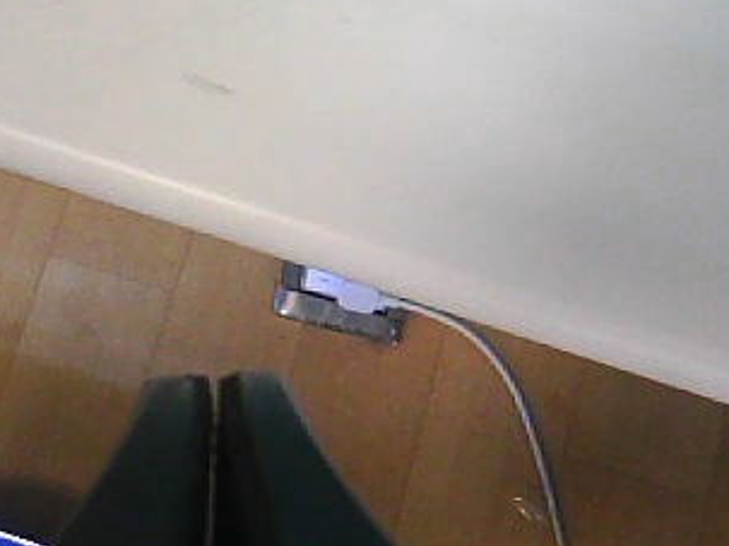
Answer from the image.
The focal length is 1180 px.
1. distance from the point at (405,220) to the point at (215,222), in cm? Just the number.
5.3
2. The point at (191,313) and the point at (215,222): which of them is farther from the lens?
point at (191,313)
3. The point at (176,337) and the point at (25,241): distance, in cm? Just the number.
17.8
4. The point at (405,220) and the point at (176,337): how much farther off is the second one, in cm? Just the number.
81.4
